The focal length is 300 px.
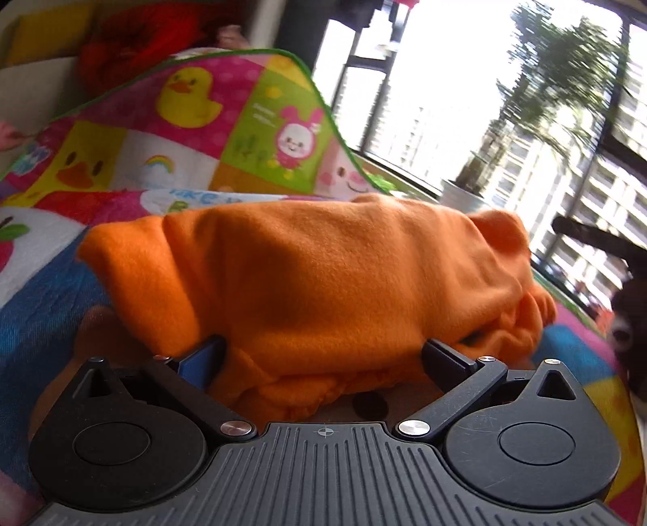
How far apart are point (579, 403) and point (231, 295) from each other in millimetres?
135

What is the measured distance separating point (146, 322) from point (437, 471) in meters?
0.116

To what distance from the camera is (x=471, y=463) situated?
0.053 m

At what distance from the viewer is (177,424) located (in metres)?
0.063

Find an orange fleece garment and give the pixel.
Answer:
(324, 283)

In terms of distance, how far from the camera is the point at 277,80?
0.447m

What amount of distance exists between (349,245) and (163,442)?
0.108m

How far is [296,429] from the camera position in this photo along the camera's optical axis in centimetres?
6.5

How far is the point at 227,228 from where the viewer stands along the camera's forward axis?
0.426 ft

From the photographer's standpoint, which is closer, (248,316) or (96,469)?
(96,469)

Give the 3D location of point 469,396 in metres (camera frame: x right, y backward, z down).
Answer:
(0.040, -0.078, 0.034)

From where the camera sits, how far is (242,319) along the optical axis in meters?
0.128

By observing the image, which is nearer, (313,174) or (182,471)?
(182,471)

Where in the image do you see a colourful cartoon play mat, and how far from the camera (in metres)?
[182,134], 0.427 metres

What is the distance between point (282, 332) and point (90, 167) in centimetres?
52.8

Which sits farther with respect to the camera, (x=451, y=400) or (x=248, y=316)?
(x=248, y=316)

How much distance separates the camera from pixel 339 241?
0.454ft

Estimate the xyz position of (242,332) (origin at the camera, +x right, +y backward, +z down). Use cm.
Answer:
(-3.6, -12.6, 2.3)

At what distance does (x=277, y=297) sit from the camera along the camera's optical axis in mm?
127
